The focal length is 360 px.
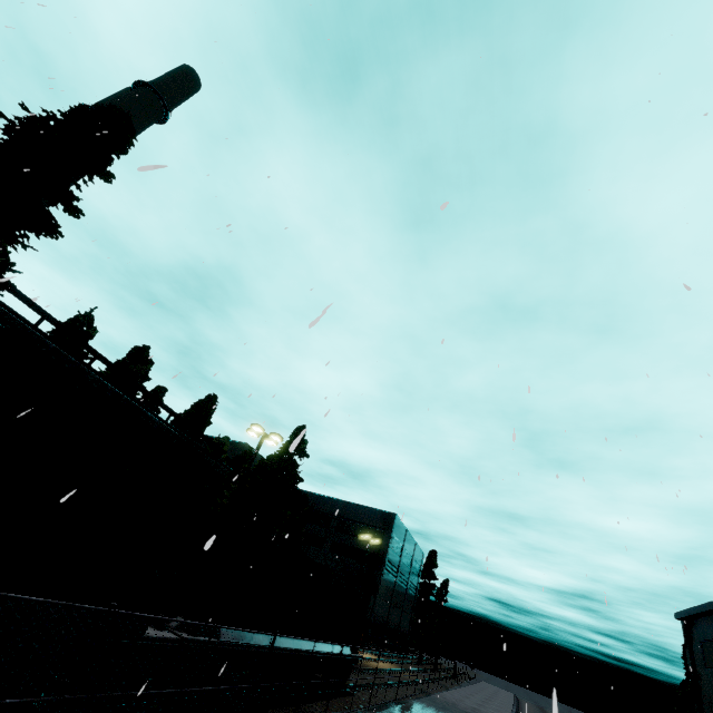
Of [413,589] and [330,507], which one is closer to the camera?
[330,507]

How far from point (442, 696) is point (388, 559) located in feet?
70.1

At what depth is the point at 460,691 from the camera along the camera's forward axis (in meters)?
35.1

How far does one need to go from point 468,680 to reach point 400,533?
2481cm

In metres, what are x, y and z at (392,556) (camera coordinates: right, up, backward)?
(5.06, -27.96, -49.84)

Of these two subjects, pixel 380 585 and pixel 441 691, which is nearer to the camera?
pixel 441 691

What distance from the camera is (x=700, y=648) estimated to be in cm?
4297

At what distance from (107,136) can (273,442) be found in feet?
57.4

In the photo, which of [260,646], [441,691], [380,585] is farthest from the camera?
[380,585]

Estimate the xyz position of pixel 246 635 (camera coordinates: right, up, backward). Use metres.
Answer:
(-3.10, -7.88, -10.06)

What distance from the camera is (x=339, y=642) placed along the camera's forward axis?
1564 centimetres

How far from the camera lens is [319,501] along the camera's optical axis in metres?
54.2

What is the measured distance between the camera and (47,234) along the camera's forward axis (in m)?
15.2

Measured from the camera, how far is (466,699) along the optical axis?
30.9 meters

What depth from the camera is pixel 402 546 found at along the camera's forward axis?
5403cm

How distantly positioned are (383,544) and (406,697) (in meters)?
26.5

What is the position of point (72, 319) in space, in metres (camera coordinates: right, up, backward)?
(-27.41, 3.61, -34.47)

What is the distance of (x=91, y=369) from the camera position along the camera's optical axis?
19.1ft

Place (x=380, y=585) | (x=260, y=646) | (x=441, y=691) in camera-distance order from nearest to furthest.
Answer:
(x=260, y=646) < (x=441, y=691) < (x=380, y=585)

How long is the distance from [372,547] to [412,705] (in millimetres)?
29208

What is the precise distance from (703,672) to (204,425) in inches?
2513

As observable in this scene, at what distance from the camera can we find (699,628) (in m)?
43.5
